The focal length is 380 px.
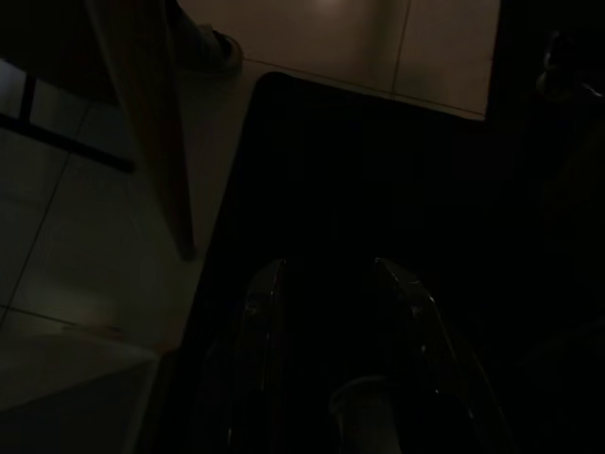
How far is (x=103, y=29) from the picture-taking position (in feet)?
0.78

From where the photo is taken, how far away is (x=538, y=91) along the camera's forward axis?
80.7 cm

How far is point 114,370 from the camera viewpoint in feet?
1.60

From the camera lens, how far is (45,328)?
68.8 cm

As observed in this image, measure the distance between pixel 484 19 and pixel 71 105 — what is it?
3.013 ft

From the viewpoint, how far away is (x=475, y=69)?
824 millimetres

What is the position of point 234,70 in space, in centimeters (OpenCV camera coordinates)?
(-14.6, -34.0, 81.3)

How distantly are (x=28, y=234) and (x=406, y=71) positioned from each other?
0.83 metres

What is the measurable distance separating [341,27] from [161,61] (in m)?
0.67

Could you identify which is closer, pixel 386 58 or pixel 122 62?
pixel 122 62

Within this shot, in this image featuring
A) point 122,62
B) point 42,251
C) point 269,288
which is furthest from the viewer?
point 42,251

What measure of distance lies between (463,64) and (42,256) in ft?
3.11

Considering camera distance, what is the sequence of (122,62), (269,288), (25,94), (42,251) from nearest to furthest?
(269,288)
(122,62)
(25,94)
(42,251)

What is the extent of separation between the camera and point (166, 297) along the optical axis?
702mm

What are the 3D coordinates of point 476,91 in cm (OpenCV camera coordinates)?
(37.4, -29.6, 81.3)

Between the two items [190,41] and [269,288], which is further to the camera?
[190,41]

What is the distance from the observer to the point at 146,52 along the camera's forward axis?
26.8 centimetres

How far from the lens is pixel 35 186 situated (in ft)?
2.44

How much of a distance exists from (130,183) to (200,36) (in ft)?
1.01

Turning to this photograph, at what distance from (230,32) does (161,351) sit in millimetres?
671

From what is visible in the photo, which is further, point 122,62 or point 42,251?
point 42,251

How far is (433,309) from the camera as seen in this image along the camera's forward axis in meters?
0.08

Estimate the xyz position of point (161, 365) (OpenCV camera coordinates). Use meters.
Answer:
(-0.227, 0.219, 0.608)
